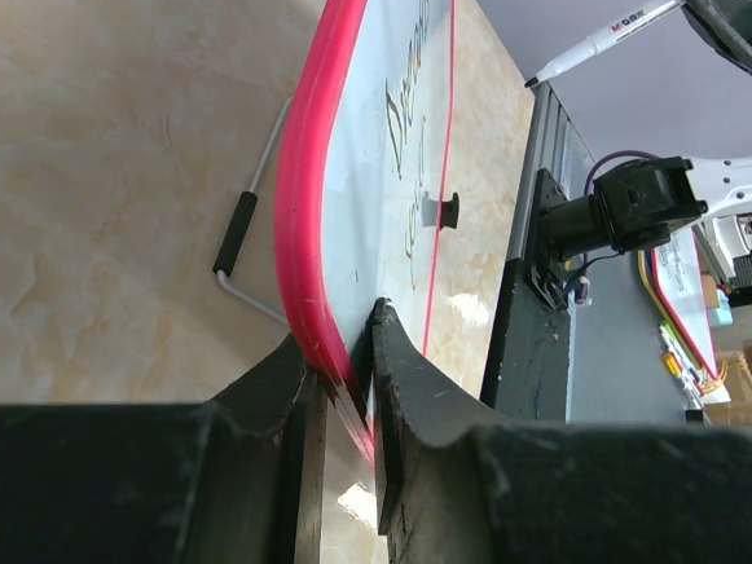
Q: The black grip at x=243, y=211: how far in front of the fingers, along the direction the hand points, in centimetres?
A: 11.8
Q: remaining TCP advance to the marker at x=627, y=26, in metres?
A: 0.154
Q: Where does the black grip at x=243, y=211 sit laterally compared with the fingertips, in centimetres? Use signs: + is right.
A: -5.8
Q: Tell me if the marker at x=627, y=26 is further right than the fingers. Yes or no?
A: yes
